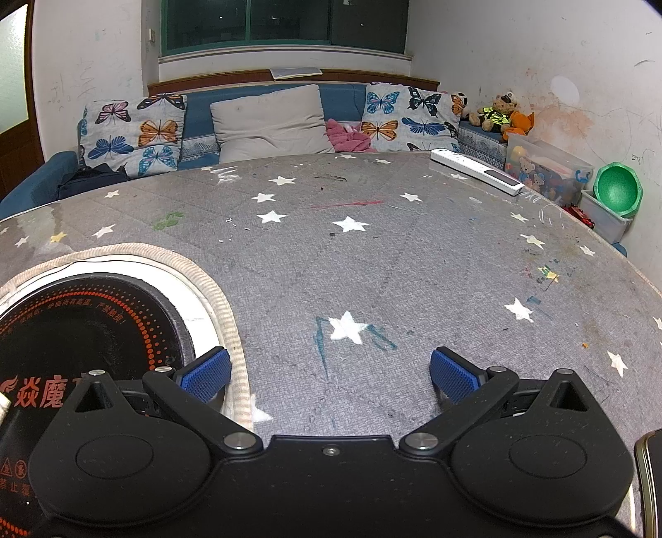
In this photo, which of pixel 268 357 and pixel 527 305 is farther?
pixel 527 305

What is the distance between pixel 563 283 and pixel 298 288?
227mm

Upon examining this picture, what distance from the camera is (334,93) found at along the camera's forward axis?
1.552m

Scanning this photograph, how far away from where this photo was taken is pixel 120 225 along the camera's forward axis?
0.856 ft

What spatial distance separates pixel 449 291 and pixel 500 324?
43 mm

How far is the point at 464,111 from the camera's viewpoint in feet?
5.659

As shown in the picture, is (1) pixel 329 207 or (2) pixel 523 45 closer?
(1) pixel 329 207

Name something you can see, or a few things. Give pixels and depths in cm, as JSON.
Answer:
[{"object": "white remote", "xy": [476, 170], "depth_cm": 40.3}, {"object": "black induction cooker", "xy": [83, 331], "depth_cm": 15.8}]

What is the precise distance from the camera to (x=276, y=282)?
203mm

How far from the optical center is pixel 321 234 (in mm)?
254

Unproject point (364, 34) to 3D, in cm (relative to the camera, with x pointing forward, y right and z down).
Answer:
(206.5, 29.0, -207.7)

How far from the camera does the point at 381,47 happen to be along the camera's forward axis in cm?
217.2

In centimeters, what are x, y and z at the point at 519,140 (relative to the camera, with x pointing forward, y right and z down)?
(121.1, 92.4, -66.5)

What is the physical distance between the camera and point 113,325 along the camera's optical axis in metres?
0.166

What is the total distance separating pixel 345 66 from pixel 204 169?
90.69 inches

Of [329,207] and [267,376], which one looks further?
[329,207]

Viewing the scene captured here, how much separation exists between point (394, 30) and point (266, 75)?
1.445 meters

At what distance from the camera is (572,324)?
176 millimetres
